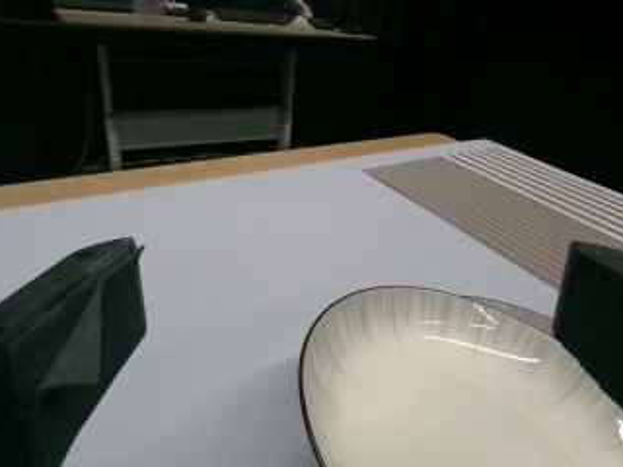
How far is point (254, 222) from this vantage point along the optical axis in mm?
399

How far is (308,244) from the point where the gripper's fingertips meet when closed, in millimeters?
265

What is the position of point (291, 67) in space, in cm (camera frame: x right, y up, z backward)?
(-8.7, 71.1, -180.3)

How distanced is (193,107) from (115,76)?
0.314 meters

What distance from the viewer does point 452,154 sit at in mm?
627

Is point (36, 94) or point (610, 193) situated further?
point (36, 94)

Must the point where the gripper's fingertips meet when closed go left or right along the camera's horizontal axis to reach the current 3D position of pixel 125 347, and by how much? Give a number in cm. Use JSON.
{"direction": "left", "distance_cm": 4.6}

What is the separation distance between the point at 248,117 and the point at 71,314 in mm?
1865

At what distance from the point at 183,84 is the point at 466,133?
43.47 inches

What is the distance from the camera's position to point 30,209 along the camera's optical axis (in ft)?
1.252

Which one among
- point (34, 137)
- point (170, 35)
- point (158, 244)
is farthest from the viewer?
point (34, 137)

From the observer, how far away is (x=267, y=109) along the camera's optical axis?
6.139 feet

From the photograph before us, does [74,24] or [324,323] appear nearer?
[324,323]

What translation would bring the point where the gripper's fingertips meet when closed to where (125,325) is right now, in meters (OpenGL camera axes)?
(-0.046, -0.011, 0.030)

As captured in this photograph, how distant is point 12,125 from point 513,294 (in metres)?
1.579

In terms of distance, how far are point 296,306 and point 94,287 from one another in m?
0.238

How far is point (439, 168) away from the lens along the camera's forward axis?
57.3 cm

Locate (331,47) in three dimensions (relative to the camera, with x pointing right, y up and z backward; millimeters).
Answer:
(67, 605, -1375)

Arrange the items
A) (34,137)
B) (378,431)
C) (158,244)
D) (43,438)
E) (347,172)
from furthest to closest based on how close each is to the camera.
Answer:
(34,137) > (347,172) > (158,244) > (378,431) > (43,438)

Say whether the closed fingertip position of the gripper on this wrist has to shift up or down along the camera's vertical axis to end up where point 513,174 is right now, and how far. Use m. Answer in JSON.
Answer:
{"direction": "up", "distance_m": 0.089}

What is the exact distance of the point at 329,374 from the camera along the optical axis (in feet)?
0.667

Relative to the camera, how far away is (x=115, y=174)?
48.1 centimetres

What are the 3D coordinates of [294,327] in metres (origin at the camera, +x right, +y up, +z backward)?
(-0.011, -0.064, -0.286)

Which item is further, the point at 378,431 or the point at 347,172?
the point at 347,172

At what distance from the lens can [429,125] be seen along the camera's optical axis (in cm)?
150.5

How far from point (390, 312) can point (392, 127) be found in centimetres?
159.7

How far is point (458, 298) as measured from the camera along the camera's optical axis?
0.877ft
